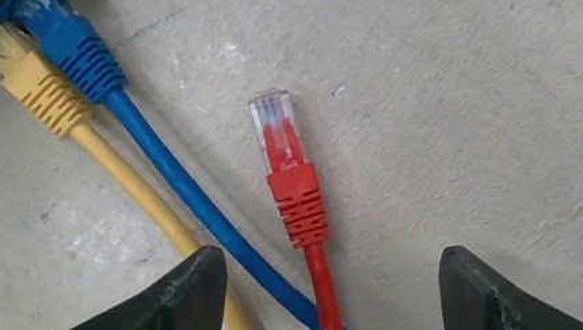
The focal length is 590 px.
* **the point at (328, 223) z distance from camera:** 6.8 inches.
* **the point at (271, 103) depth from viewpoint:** 6.6 inches.
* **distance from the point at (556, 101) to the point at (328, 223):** 2.9 inches.
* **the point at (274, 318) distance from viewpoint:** 7.0 inches.
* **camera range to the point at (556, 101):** 6.2 inches.
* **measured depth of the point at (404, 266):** 6.6 inches.
